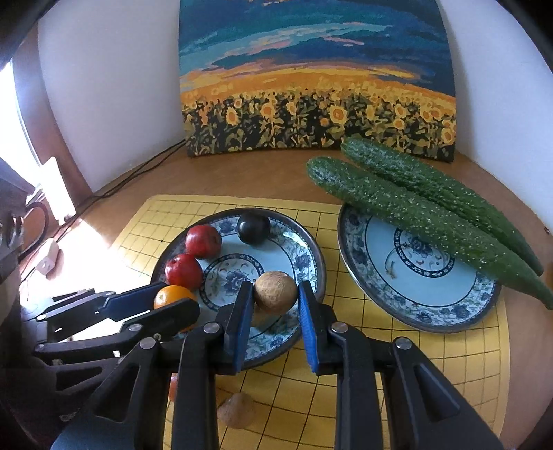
the blue-patterned plate located at x=431, y=291 or the sunflower painting in front ... the blue-patterned plate
true width of the dark glossy round fruit located at x=254, y=227 ... 3 centimeters
viewer distance to the small brown fruit located at x=275, y=289 ... 11 centimeters
